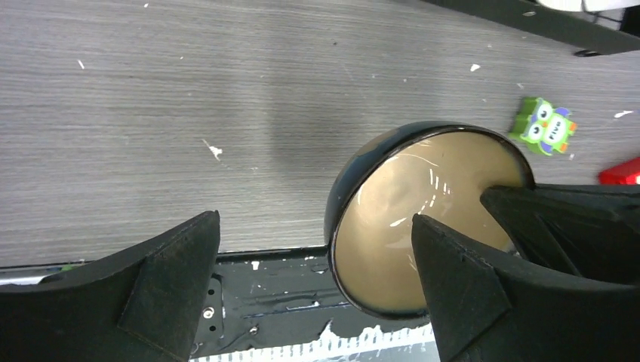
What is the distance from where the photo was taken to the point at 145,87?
0.271 m

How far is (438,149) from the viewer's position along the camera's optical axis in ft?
0.621

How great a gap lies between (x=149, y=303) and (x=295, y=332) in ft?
0.966

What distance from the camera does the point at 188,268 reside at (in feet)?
0.374

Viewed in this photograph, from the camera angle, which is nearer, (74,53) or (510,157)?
(510,157)

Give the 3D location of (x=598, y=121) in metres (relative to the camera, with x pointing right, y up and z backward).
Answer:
(0.348, 0.078, -0.402)

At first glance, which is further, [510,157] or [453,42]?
[453,42]

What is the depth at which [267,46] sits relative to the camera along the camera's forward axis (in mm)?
288

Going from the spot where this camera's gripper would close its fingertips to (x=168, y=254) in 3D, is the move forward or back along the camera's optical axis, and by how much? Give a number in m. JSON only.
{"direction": "back", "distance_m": 0.050}

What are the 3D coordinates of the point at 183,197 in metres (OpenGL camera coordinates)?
(-0.125, -0.013, -0.298)

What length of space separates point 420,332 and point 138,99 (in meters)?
0.396

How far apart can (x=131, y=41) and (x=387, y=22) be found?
226 mm

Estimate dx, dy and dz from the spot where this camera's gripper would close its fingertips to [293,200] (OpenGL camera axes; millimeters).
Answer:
(-23, 0, -176)

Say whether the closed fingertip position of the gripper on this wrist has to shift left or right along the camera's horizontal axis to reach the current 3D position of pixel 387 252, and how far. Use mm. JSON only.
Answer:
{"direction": "right", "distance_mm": 46}

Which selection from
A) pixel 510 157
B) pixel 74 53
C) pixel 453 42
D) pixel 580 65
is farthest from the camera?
pixel 580 65

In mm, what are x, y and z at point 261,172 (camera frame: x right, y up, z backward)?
(-55, 10, -311)

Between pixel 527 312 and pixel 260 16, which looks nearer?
pixel 527 312

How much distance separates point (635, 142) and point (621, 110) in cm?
5.4

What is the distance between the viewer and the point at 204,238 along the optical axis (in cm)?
13.0

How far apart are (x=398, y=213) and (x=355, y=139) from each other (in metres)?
0.132

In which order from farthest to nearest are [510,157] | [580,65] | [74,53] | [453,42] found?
[580,65], [453,42], [74,53], [510,157]

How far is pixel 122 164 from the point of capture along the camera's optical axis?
0.279 m

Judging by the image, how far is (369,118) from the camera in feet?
1.070

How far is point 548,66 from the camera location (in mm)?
367

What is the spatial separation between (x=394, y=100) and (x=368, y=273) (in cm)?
19.7

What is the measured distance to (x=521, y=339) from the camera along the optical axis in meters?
0.069

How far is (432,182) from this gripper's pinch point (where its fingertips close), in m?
0.097
